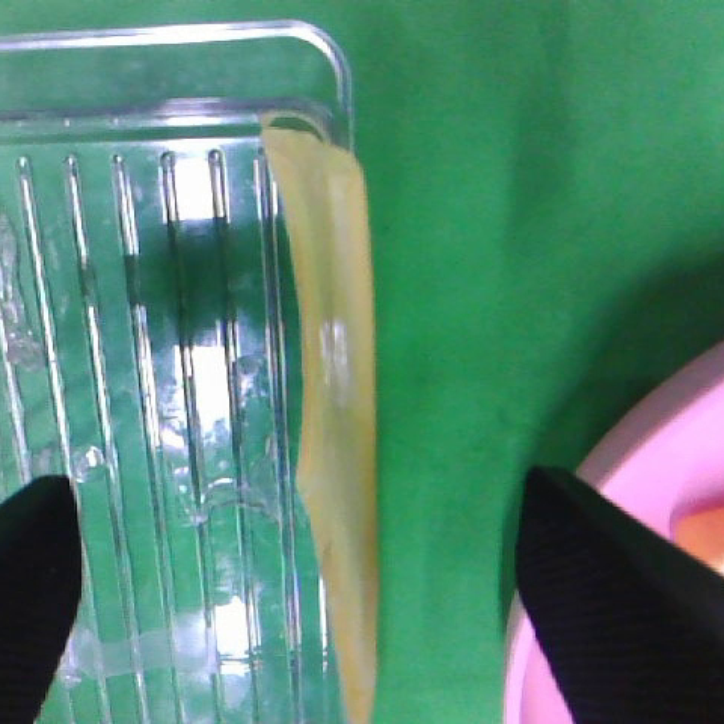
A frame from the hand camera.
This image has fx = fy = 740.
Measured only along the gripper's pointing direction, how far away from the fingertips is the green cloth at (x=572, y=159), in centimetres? 6.6 centimetres along the approach axis.
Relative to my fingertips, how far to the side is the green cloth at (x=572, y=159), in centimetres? For the green cloth at (x=572, y=159): 6.2 centimetres to the right.
